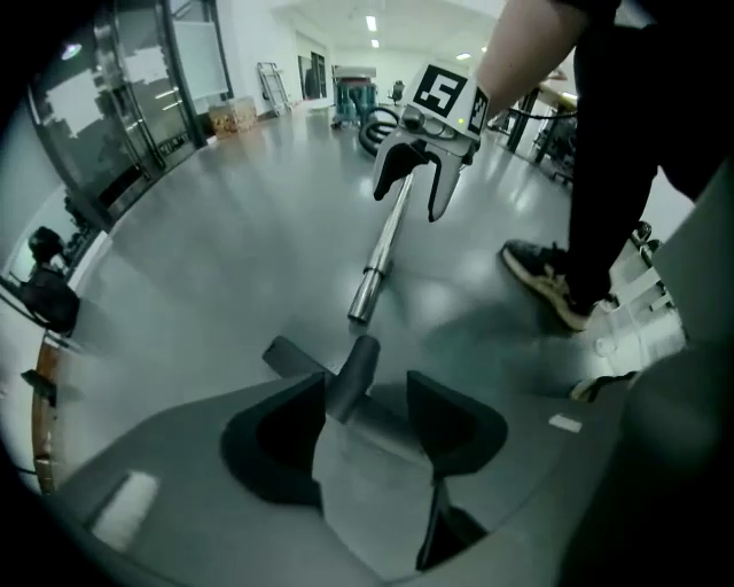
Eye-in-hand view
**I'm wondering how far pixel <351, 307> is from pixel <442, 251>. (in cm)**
26.7 cm

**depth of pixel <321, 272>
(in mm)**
359 mm

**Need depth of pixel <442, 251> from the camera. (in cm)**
40.6 cm

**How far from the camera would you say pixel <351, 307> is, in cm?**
31.0 cm

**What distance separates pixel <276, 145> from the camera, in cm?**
88.2 cm

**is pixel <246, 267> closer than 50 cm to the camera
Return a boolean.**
true

